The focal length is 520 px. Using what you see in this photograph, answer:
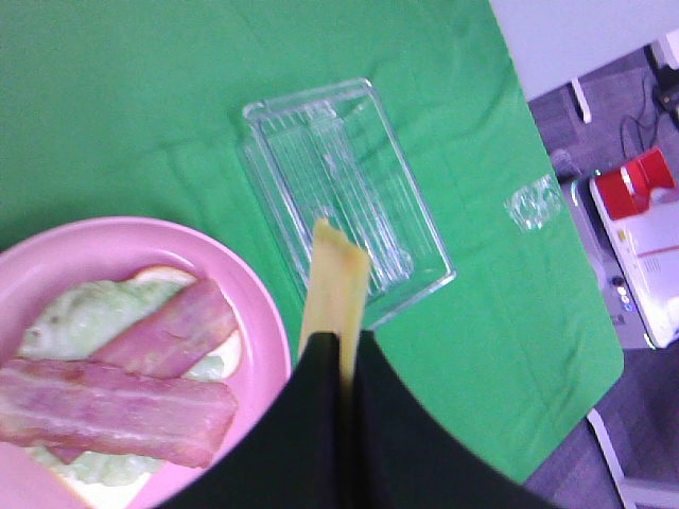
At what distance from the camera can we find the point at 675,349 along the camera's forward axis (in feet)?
7.434

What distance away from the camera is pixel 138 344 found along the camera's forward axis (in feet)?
1.018

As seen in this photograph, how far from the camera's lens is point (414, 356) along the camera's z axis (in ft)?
1.553

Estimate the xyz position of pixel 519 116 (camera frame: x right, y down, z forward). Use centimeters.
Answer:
(22.9, -14.5, 66.5)

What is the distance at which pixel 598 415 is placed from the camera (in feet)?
5.910

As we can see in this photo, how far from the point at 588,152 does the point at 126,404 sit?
2319 mm

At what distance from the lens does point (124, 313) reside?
31.2 centimetres

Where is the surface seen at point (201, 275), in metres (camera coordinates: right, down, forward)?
(-0.094, 0.030, 0.362)

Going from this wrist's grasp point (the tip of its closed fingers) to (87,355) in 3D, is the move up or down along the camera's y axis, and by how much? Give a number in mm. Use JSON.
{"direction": "down", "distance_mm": 38}

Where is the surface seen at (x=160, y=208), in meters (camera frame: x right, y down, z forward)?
(-0.125, -0.016, 0.372)

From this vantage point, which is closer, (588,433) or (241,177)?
(241,177)

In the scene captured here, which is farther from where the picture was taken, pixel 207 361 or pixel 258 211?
pixel 258 211

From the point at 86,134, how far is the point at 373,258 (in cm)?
25.1

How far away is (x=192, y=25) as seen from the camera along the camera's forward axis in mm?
421

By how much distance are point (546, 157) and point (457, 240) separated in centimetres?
22.6

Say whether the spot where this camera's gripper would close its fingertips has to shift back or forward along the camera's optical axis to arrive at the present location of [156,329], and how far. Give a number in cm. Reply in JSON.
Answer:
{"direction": "forward", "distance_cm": 19.7}

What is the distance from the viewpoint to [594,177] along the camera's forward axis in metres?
1.704

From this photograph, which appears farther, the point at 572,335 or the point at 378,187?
the point at 572,335

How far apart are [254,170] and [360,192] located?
0.361 feet

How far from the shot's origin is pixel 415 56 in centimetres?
57.2

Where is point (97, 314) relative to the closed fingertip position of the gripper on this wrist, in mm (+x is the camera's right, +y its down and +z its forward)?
(-138, 16, 183)

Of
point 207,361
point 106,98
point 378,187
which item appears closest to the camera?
point 207,361

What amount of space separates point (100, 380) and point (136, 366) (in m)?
0.020

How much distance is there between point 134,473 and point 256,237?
0.181 meters

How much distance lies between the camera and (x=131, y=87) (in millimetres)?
384

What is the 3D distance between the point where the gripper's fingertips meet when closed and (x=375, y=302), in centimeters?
34.0

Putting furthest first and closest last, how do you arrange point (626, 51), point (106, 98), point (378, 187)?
point (626, 51) > point (378, 187) > point (106, 98)
